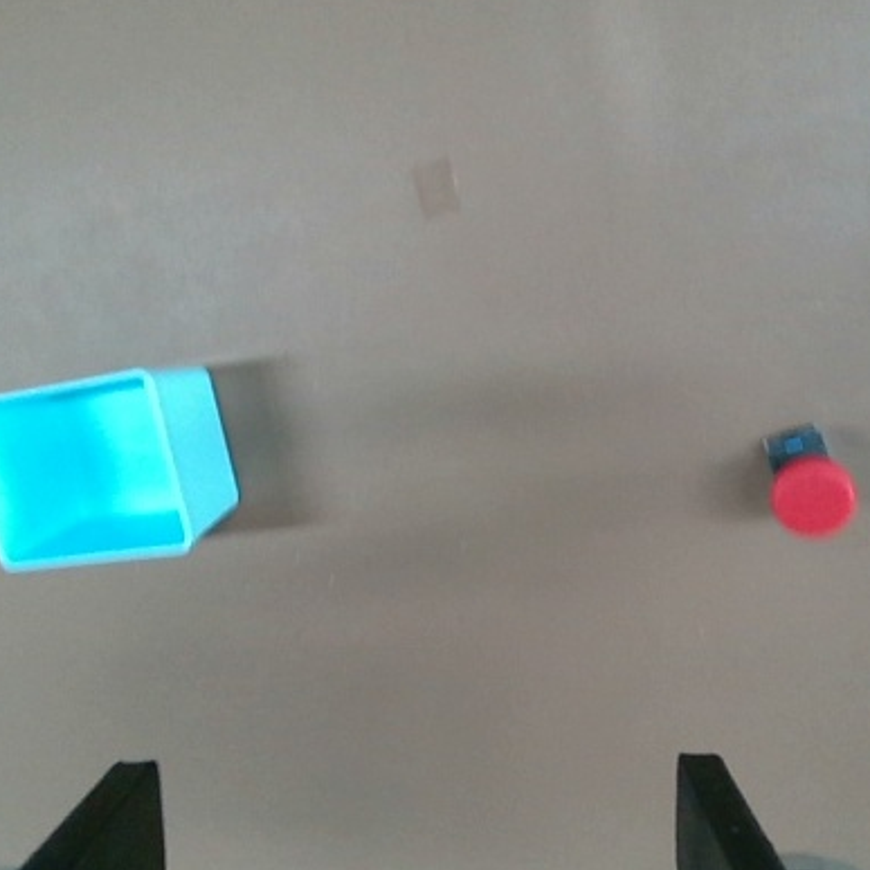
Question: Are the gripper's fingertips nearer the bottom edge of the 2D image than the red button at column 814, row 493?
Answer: Yes.

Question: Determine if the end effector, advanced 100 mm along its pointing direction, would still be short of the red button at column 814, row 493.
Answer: Yes

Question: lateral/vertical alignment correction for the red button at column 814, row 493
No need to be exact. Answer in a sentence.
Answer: Depth aside, aligning with the red button at column 814, row 493 needs a move of 166 mm right and 20 mm up.

